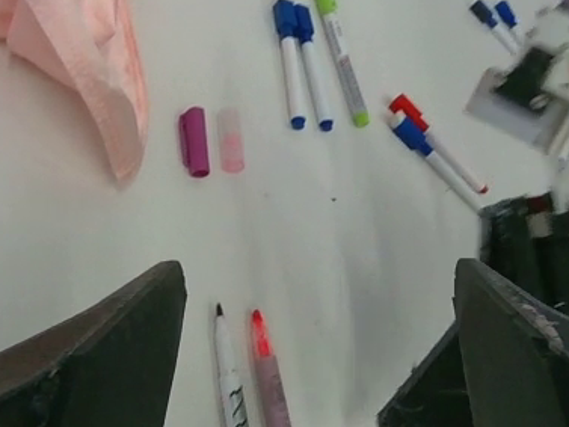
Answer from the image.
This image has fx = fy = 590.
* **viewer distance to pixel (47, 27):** 24.9 cm
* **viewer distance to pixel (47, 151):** 29.4 cm
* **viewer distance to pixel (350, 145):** 41.2 cm
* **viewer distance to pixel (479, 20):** 60.6 cm
